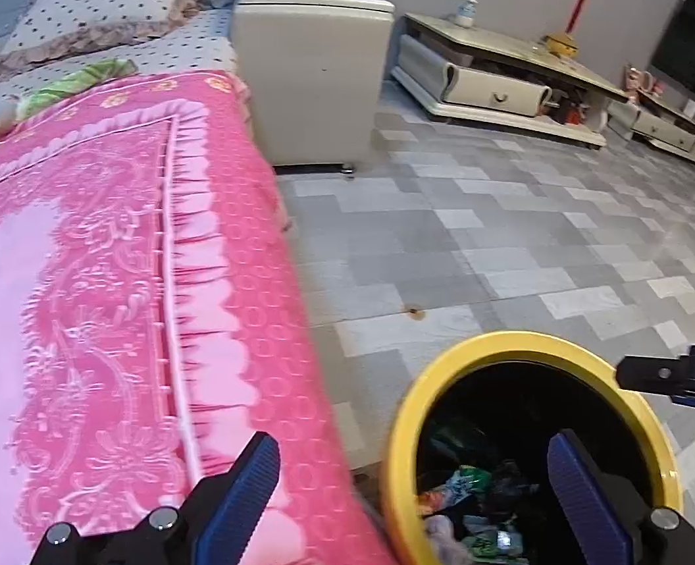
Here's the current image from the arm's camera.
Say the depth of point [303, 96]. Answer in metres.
1.127 metres
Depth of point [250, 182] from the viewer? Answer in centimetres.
38.5 centimetres
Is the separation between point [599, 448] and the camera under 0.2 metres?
no
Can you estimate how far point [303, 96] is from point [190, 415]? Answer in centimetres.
111.9 centimetres
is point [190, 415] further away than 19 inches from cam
no
